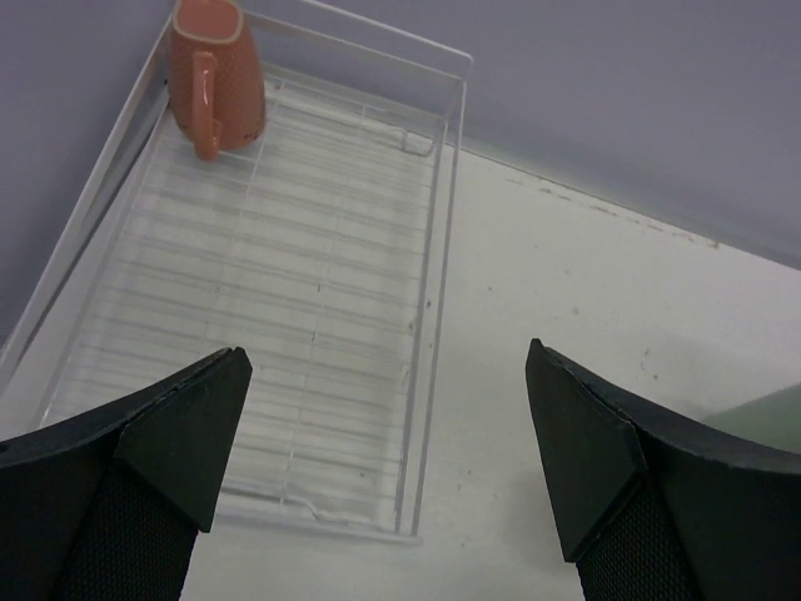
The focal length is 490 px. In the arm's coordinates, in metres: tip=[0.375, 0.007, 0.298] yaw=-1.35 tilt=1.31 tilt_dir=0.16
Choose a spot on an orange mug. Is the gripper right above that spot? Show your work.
Orange mug: at (215, 84)
Where the gripper would land: (314, 486)
Offset right in the image ≈ -0.108 m
Offset up in the image ≈ 0.275 m
Image right, in the arm's axes = (cos(yaw), sin(yaw)) = (cos(-1.35), sin(-1.35)) = (0.219, -0.976)
Image up, in the arm's axes = (-sin(yaw), cos(yaw)) = (0.976, 0.219)
Move = offset right × image right + offset up × image up = -0.108 × (0.219, -0.976) + 0.275 × (0.976, 0.219) = (0.245, 0.166) m
Goal = tip + move = (0.375, 0.007) + (0.245, 0.166) = (0.620, 0.173) m
Length of the move = √(0.245² + 0.166²) = 0.296 m
Lined up (within 0.02 m)? 0.296 ≥ 0.02, so no
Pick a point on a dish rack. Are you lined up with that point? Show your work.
Dish rack: at (295, 249)
Where the gripper would land: (314, 486)
Offset right in the image ≈ -0.035 m
Offset up in the image ≈ 0.212 m
Image right, in the arm's axes = (cos(yaw), sin(yaw)) = (cos(-1.35), sin(-1.35)) = (0.219, -0.976)
Image up, in the arm's axes = (-sin(yaw), cos(yaw)) = (0.976, 0.219)
Move = offset right × image right + offset up × image up = -0.035 × (0.219, -0.976) + 0.212 × (0.976, 0.219) = (0.199, 0.081) m
Goal = tip + move = (0.375, 0.007) + (0.199, 0.081) = (0.574, 0.088) m
Length of the move = √(0.199² + 0.081²) = 0.215 m
Lined up (within 0.02 m)? 0.215 ≥ 0.02, so no
